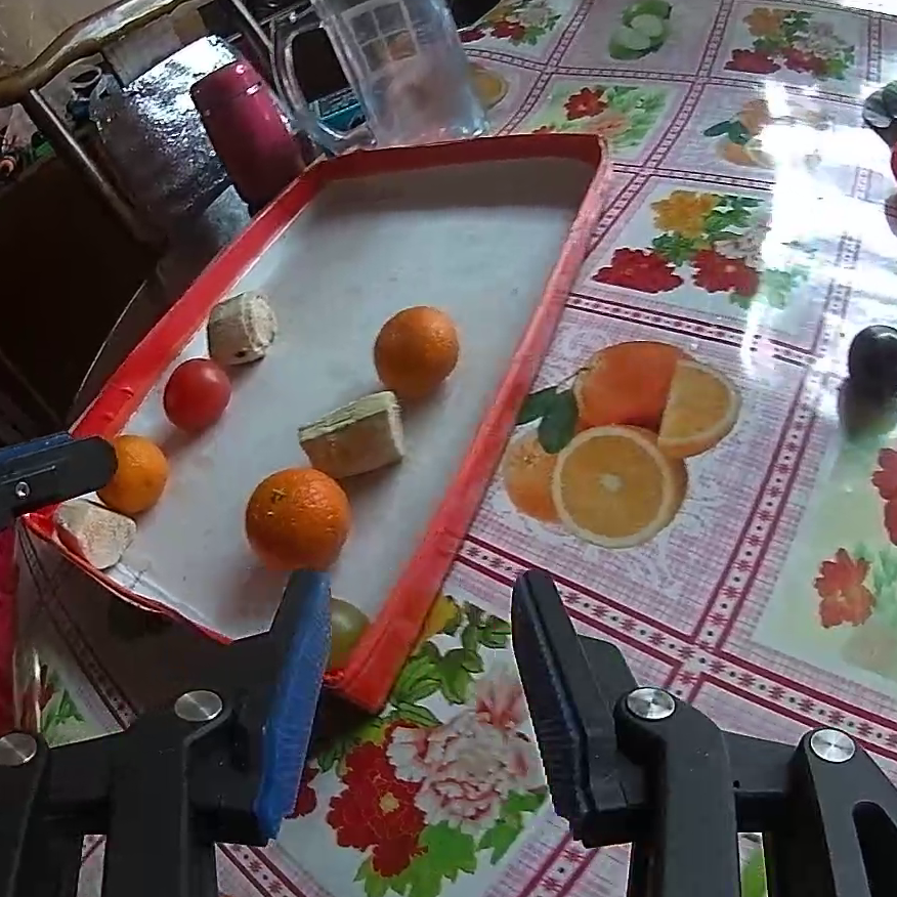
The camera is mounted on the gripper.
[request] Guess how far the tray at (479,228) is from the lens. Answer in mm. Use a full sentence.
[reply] As far as I can tell, the tray at (479,228) is 327 millimeters from the camera.
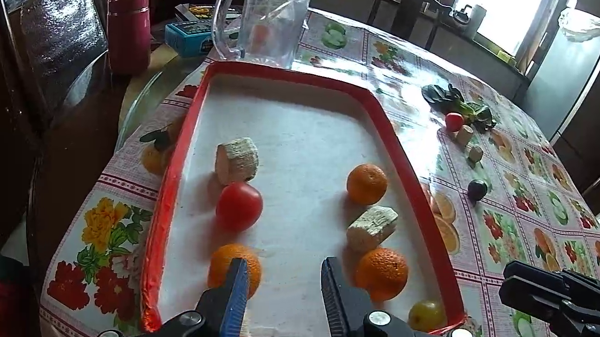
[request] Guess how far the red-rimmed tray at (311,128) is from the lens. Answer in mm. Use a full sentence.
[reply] As far as I can tell, the red-rimmed tray at (311,128) is 295 millimeters from the camera.
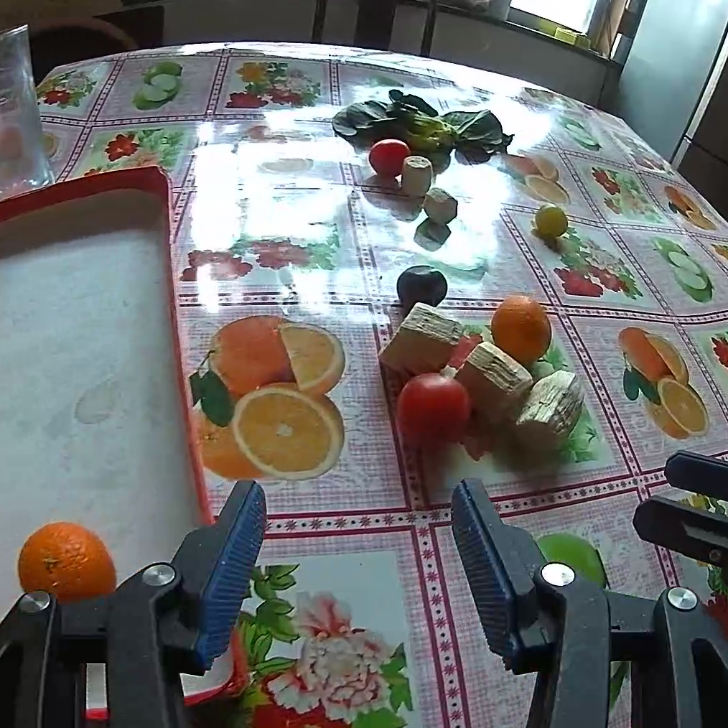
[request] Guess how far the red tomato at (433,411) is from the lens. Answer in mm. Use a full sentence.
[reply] As far as I can tell, the red tomato at (433,411) is 174 millimeters from the camera.
